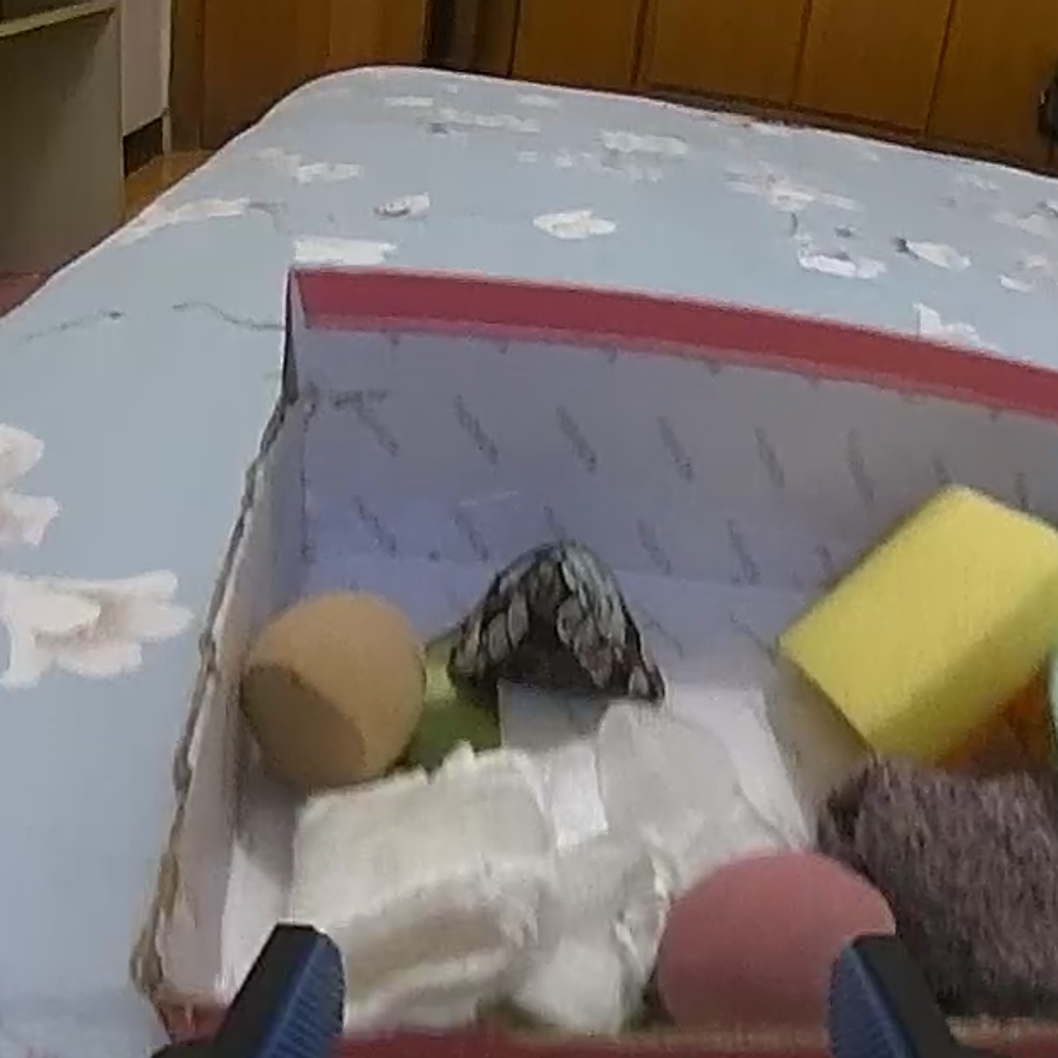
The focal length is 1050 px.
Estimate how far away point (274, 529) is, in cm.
25.0
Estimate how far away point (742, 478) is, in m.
0.286
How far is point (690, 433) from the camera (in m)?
0.275
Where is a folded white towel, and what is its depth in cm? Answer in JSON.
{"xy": [422, 892], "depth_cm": 15.2}
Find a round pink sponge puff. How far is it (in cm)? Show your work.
Location: (766, 956)
Edges: (772, 853), (772, 1029)
Size in the image = 1029 − 853 = 176 px
Actual size ≈ 3.1 cm
Distance from the camera = focal length × actual size ÷ size in the image = 1050 × 3.1 ÷ 176 = 18.5 cm
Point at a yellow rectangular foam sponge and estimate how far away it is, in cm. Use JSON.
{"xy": [939, 642], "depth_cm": 23.2}
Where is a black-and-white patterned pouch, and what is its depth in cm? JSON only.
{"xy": [555, 625], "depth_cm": 24.6}
